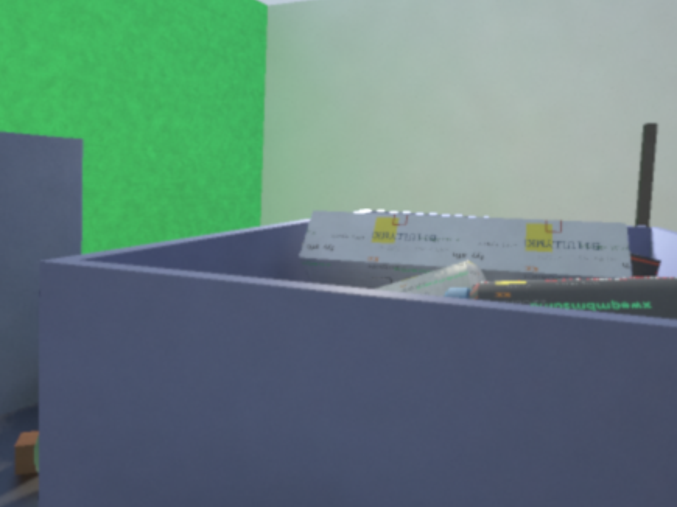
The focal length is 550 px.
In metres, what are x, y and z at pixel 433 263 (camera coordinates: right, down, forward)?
(0.081, 0.008, 0.466)

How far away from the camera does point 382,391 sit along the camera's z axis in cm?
21.6

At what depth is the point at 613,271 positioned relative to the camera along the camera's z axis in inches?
16.77

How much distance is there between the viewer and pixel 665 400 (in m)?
0.186

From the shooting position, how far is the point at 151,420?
0.251m

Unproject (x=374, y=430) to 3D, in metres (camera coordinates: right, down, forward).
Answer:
(0.014, 0.069, 0.219)

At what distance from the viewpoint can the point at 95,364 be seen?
0.257 meters

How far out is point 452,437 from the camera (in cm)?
21.0

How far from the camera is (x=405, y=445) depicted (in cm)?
21.6

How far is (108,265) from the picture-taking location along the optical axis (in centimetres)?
25.7

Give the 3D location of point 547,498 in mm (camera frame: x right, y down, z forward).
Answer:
(76, 88, 202)

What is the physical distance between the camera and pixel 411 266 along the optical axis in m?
0.473
